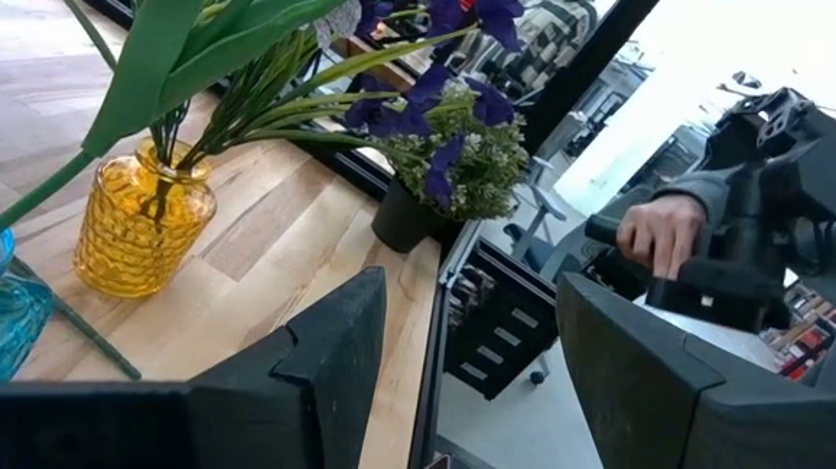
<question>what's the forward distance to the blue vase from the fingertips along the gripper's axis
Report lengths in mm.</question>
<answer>57</answer>
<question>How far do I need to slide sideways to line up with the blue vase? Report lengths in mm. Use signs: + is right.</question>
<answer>-172</answer>
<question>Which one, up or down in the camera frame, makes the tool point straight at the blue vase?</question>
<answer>down</answer>
